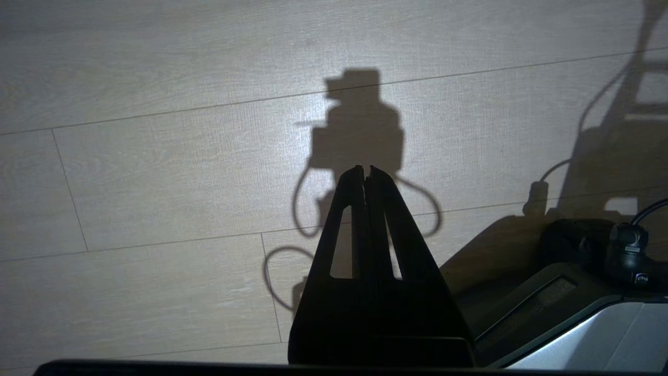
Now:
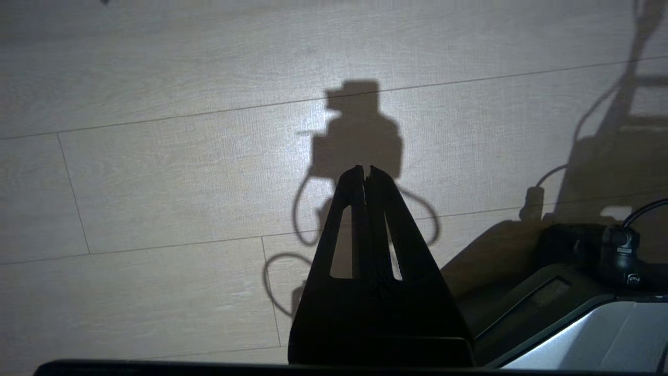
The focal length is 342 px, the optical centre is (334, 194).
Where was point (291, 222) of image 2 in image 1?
[291, 218]
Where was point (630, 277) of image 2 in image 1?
[638, 276]
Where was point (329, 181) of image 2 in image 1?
[329, 174]
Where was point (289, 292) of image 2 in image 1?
[290, 288]
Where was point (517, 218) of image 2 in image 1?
[521, 213]
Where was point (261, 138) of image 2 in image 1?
[259, 133]
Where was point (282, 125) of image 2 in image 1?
[281, 120]
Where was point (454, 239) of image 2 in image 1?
[456, 235]
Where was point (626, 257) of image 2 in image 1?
[634, 256]
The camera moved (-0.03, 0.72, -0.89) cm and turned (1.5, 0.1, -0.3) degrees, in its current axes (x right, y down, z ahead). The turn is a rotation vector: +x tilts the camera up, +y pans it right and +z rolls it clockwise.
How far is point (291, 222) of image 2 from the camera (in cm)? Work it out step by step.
Match in image 1: (291, 218)
Lens distortion: small
Corrected for the turn = (291, 218) rotated by (-1.5, -0.1, 0.3) degrees = (290, 227)
Parallax in y = 227 − 222 = 5 px, too small to triangulate
Estimated depth ≈ 54.4 cm
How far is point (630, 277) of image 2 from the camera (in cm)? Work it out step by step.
Match in image 1: (638, 276)
Lens distortion: small
Corrected for the turn = (638, 276) rotated by (-1.5, -0.1, 0.3) degrees = (639, 287)
Parallax in y = 287 − 277 = 10 px
Pixels from centre = 287 − 194 = 93 px
Depth = (focal length × move down − pixels from centre × move ahead) ÷ parallax = (342 × 0.72 − 93 × (-0.89)) ÷ 10 = (246.24 − (-82.77)) ÷ 10 = 329.01 ÷ 10 = 32.9 cm
